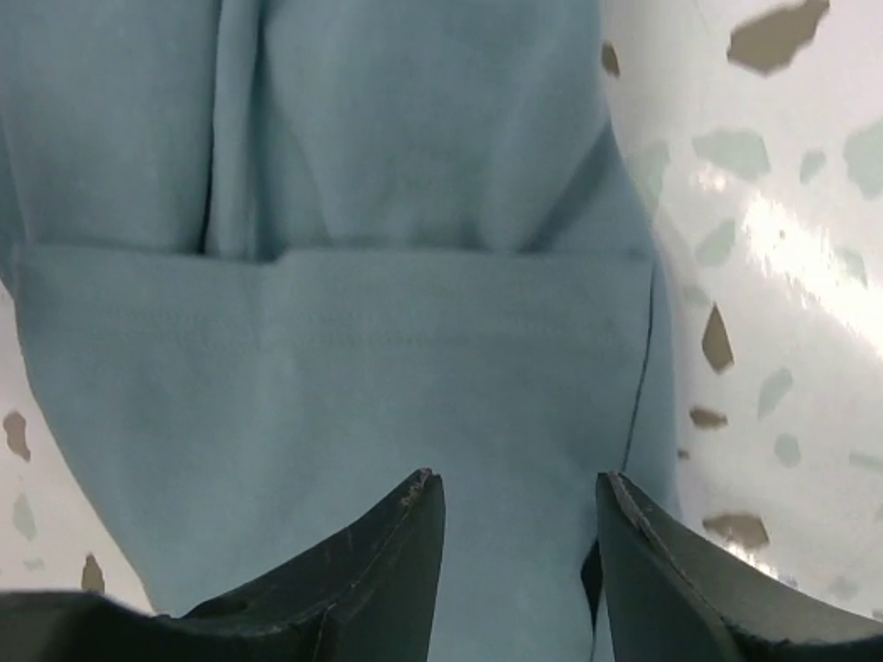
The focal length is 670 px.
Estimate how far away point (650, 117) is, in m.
0.176
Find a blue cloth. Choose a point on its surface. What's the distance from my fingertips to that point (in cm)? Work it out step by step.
Where the fingertips would meet: at (517, 482), depth ~ 14.9 cm
Blue cloth: at (316, 235), depth ~ 19.2 cm
Forward = object depth - fingertip depth = 19.2 - 14.9 = 4.3 cm
Right of the fingertips ~ -5.9 cm
Down from the fingertips ~ -6.6 cm
Straight-line distance = sqrt(forward**2 + right**2 + down**2) = sqrt(4.3**2 + (-5.9)**2 + (-6.6)**2) = 9.8 cm
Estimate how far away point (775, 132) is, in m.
0.170
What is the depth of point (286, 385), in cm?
18.5
